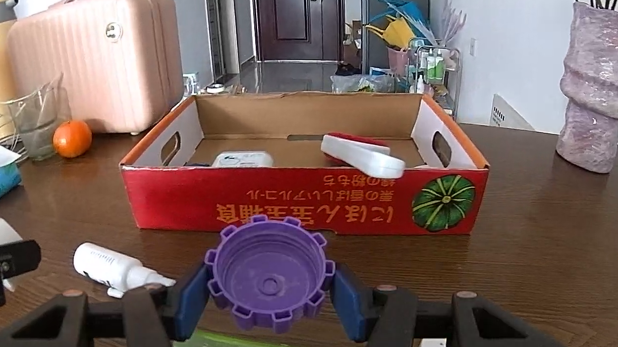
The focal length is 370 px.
is a 0.03 m opening between the fingers too small for the purple ridged cap near (270, 270)?
a: Yes
b: No
a: Yes
Would getting the red cardboard box near (438, 196) to the purple ridged cap near (270, 270) involve moving it closer to the camera or farther from the camera?
a: closer
b: farther
a: closer
Given that the purple ridged cap near (270, 270) won't move, must the red cardboard box near (438, 196) go left or right to reach it?
a: left
b: right
a: left
Considering only the image's vertical axis, to reach the red cardboard box near (438, 196), which way does the purple ridged cap near (270, 270) need to move?
a: up
b: down
a: up
